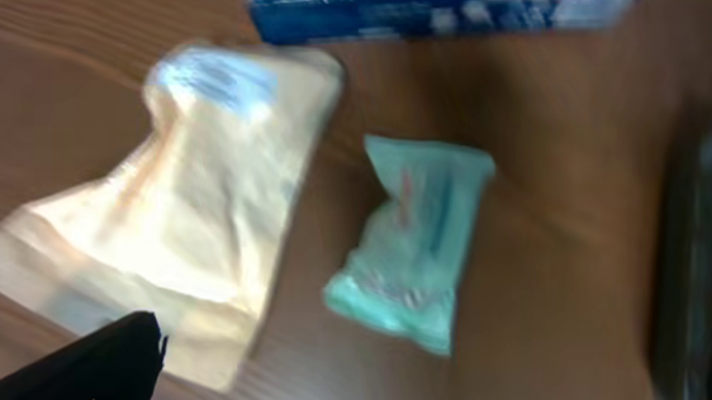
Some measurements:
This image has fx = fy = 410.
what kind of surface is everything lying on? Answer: it's all on a brown surface that looks like wood.
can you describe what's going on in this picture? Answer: it's a blurry view looking down at a brown wood-look surface with a crumpled cream pouch on the left and a smaller teal packet near the middle. part of a blue object shows at the top, and something dark runs along the right edge. a black gripper tip pokes in at the bottom left.
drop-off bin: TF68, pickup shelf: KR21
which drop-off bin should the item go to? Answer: bin TF68
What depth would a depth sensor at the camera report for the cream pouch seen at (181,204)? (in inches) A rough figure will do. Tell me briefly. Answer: It's about 10 inches away.
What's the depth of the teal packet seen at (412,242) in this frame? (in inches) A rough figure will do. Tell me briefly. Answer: Somewhere near 9 inches.
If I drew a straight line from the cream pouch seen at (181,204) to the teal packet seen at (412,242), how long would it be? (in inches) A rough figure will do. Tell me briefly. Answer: My estimate is 5 inches.
